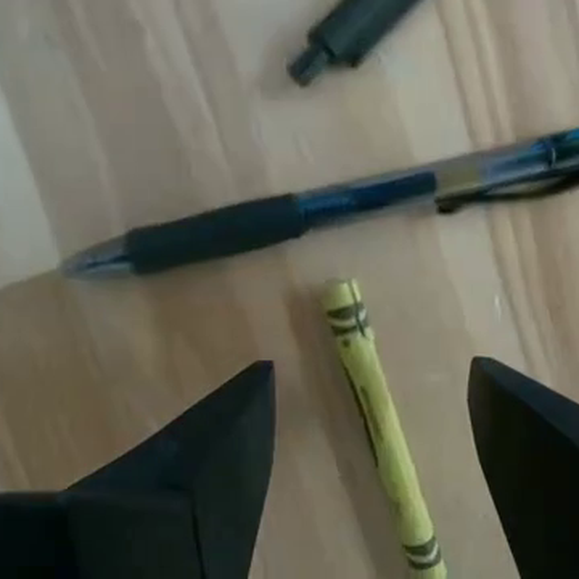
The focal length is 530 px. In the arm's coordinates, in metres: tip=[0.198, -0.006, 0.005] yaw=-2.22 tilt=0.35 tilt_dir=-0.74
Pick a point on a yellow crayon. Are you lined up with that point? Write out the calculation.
Yellow crayon: pixel (380, 433)
Going straight down, the gripper lands at: (365, 368)
Error right in the picture ~ 0.003 m
Error up in the picture ~ -0.016 m
Picture right, in the arm's axes = (cos(yaw), sin(yaw)) = (cos(-2.22), sin(-2.22)) = (-0.605, -0.797)
Picture up, in the arm's axes = (-sin(yaw), cos(yaw)) = (0.797, -0.605)
Move = error right * picture right + error up * picture up = 0.003 * (-0.605, -0.797) + (-0.016) * (0.797, -0.605) = (-0.015, 0.007) m
New position = tip + move = (0.198, -0.006) + (-0.015, 0.007) = (0.183, 0.001) m
Length of the move = sqrt((-0.015)**2 + 0.007**2) = 0.017 m
Lined up (within 0.02 m)? 0.017 < 0.02, so yes
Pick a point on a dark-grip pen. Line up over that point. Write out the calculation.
Dark-grip pen: pixel (344, 205)
Going straight down, the gripper lands at: (365, 368)
Error right in the picture ~ -0.005 m
Error up in the picture ~ 0.039 m
Picture right, in the arm's axes = (cos(yaw), sin(yaw)) = (cos(-2.22), sin(-2.22)) = (-0.605, -0.797)
Picture up, in the arm's axes = (-sin(yaw), cos(yaw)) = (0.797, -0.605)
Move = error right * picture right + error up * picture up = -0.005 * (-0.605, -0.797) + 0.039 * (0.797, -0.605) = (0.034, -0.020) m
New position = tip + move = (0.198, -0.006) + (0.034, -0.020) = (0.232, -0.026) m
Length of the move = sqrt(0.034**2 + (-0.020)**2) = 0.039 m
Already lined up (within 0.02 m)? 0.039 >= 0.02, so no
